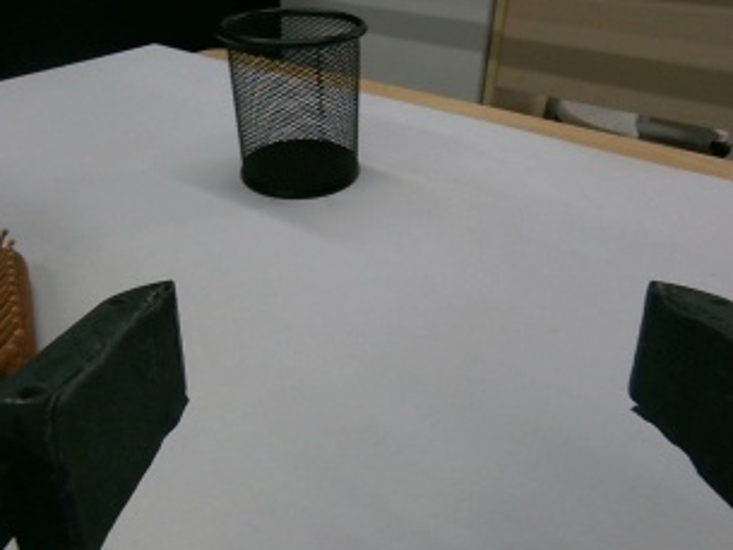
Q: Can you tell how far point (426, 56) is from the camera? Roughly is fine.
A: Estimated at 154 cm.
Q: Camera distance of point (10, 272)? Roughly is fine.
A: Estimated at 24 cm.
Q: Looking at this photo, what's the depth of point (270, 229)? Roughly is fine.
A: Roughly 31 cm from the viewpoint.
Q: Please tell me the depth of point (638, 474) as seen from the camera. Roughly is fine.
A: Close to 18 cm.
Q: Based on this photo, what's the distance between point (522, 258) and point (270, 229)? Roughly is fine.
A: Looks like 14 cm.
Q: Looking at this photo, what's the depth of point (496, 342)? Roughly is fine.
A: Close to 23 cm.
